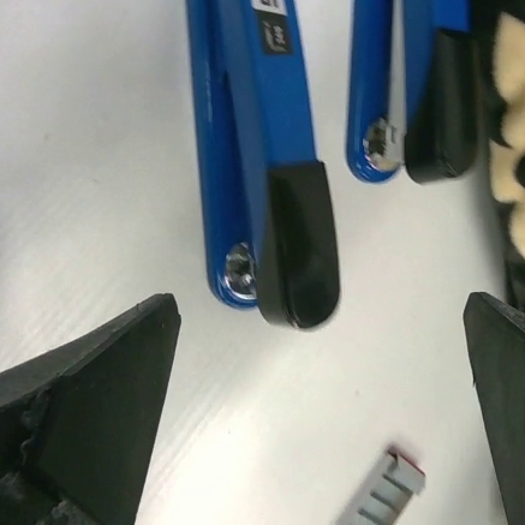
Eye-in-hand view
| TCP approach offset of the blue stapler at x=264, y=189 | 5.3 cm |
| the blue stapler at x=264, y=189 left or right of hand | left |
